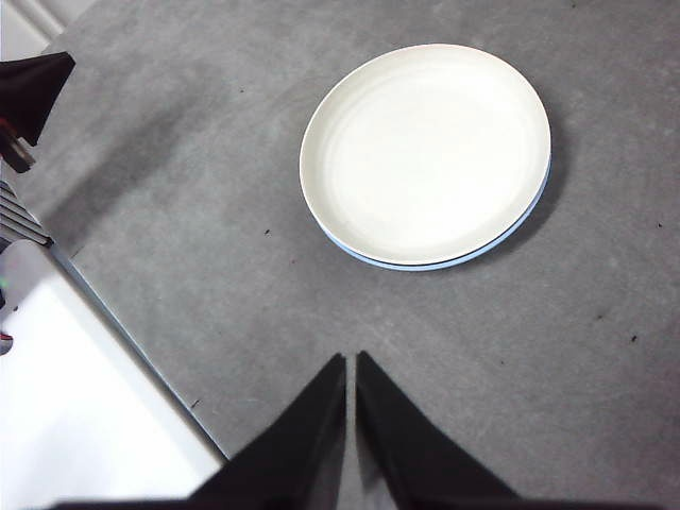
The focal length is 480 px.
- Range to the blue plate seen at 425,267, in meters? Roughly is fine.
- 0.37 m
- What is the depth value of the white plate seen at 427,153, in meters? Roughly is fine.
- 0.42 m
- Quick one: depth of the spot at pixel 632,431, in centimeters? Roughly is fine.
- 30 cm
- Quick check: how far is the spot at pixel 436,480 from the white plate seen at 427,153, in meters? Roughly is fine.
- 0.37 m
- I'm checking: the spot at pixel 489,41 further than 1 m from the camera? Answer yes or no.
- No
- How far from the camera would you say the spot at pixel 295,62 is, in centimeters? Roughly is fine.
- 52 cm
